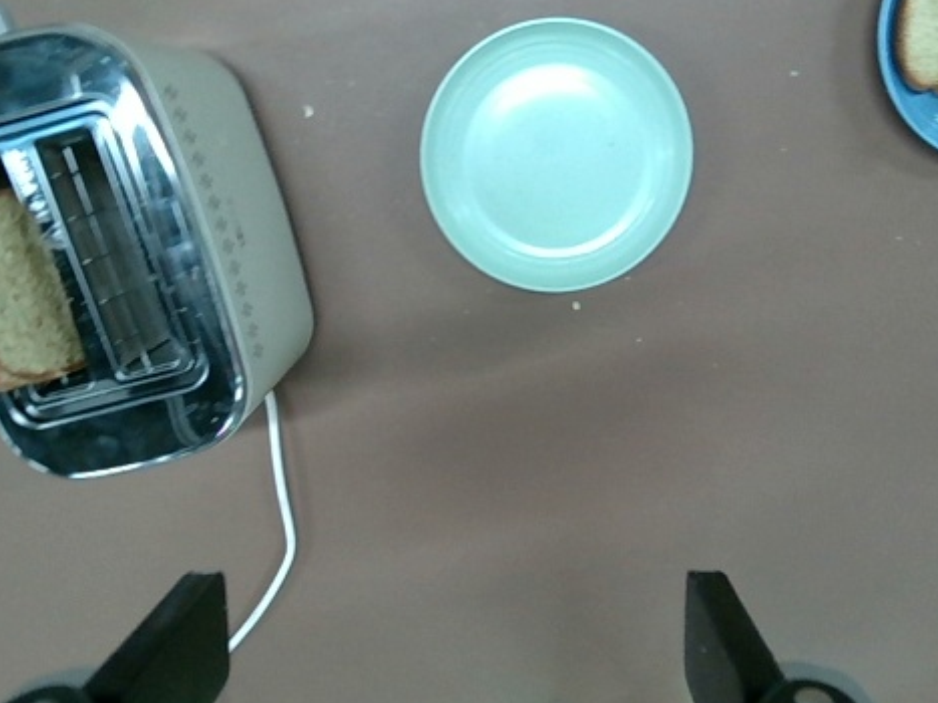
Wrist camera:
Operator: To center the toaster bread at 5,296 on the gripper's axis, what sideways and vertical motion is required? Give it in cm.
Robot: left by 26.0 cm and up by 3.9 cm
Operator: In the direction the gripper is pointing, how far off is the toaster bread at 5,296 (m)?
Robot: 0.253 m
